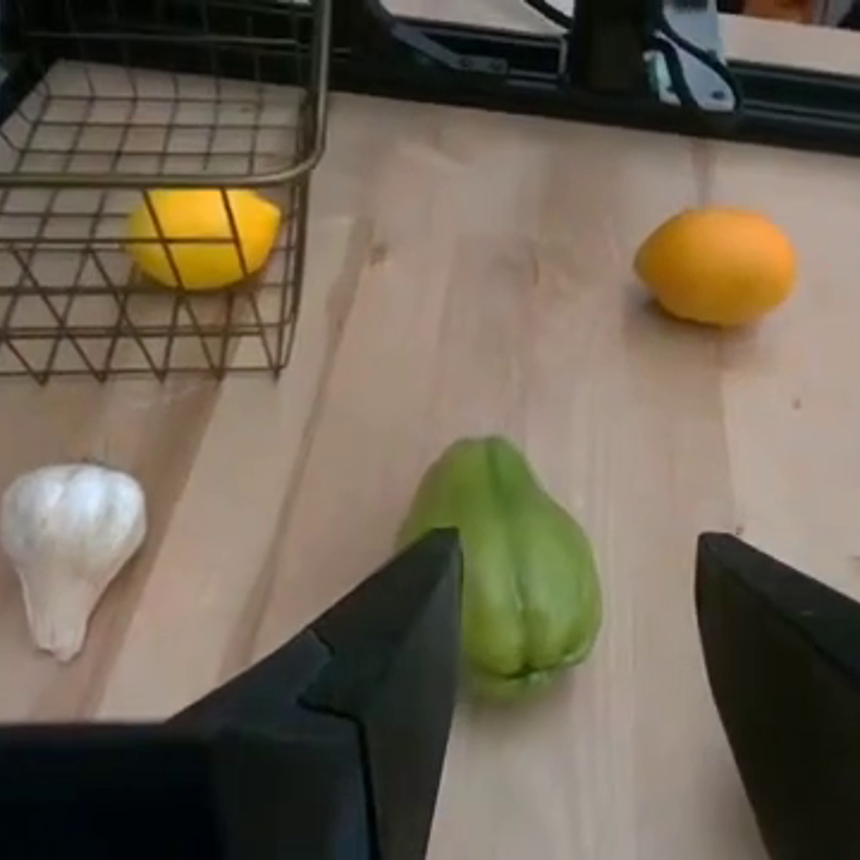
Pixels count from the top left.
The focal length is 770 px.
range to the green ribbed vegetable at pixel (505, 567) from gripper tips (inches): 6
